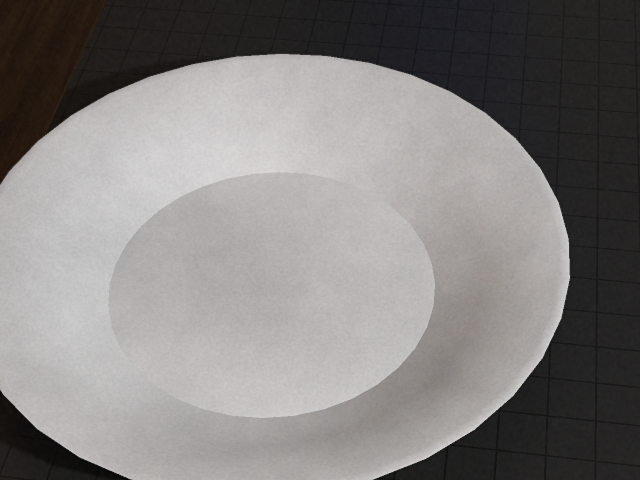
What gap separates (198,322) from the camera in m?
0.383

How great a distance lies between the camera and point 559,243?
14.74 inches

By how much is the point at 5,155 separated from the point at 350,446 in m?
0.498

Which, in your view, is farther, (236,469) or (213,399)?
(213,399)

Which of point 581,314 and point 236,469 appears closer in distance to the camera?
point 236,469

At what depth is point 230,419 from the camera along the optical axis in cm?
35.7

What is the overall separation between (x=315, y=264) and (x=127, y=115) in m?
0.085

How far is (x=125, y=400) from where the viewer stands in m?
0.358

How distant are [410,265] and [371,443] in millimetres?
77

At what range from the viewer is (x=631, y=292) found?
392mm

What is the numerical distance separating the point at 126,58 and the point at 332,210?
117 millimetres

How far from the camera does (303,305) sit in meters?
0.387

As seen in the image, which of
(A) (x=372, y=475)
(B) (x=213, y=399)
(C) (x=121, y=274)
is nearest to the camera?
(A) (x=372, y=475)

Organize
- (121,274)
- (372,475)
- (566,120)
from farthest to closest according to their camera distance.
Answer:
(566,120) > (121,274) > (372,475)

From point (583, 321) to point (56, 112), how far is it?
0.203 m

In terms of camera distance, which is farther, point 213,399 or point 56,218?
point 56,218

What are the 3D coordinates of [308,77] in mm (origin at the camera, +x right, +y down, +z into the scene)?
(-4, -56, 436)

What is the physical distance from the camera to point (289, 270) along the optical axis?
1.302ft

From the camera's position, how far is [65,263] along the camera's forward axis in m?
0.393

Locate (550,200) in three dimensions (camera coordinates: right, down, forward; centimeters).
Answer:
(7.0, -1.2, 38.7)

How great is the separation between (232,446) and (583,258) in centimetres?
13.2

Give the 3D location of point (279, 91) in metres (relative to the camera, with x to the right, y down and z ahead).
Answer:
(-0.014, -0.051, 0.436)

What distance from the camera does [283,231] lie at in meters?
0.409
